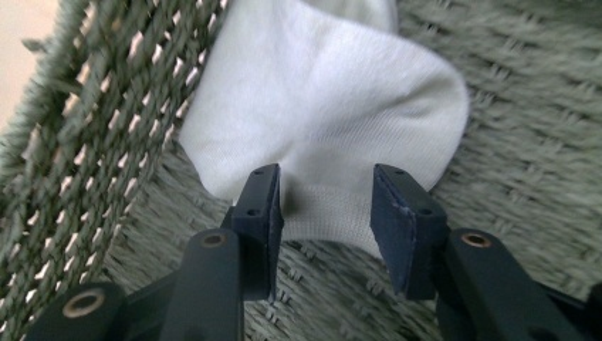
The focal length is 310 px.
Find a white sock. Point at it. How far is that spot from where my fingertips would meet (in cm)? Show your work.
Where the fingertips would meet: at (324, 187), depth ≈ 11.2 cm
White sock: at (320, 112), depth ≈ 10.5 cm
Forward = object depth − fingertip depth = 10.5 − 11.2 = -0.7 cm
Right of the fingertips ≈ -0.2 cm
Down from the fingertips ≈ -2.6 cm
Total distance = √(forward² + right² + down²) = √((-0.7)² + (-0.2)² + (-2.6)²) = 2.7 cm
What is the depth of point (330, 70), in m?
0.096
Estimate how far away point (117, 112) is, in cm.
11.2
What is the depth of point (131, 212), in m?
0.149
